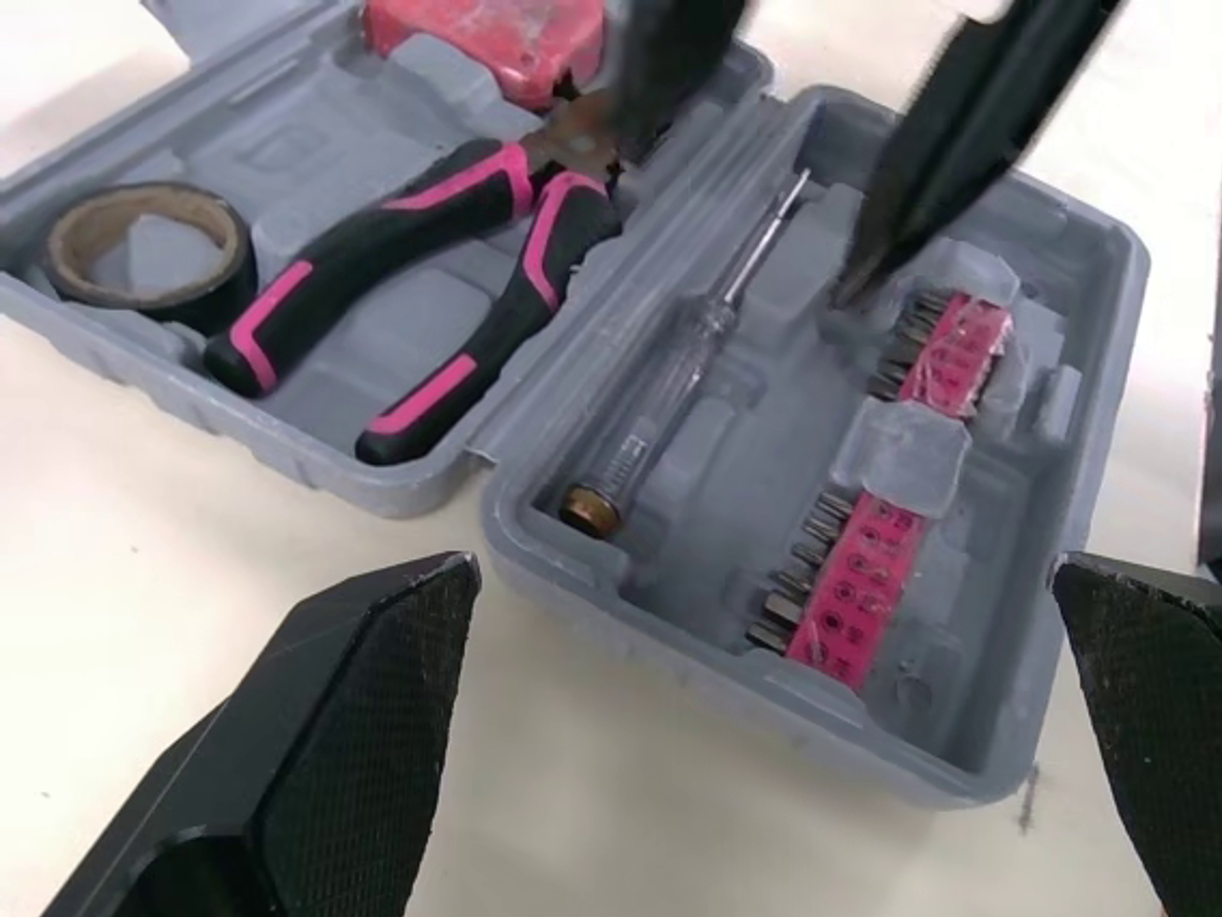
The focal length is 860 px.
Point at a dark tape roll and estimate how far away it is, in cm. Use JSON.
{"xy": [102, 216], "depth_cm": 19.4}
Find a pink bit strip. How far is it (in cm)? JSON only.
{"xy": [868, 569], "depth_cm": 18.2}
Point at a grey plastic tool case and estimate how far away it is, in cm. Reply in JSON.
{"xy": [289, 119], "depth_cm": 22.9}
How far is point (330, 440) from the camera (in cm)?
18.2
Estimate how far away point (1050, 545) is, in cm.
19.9
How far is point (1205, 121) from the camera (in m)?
0.37
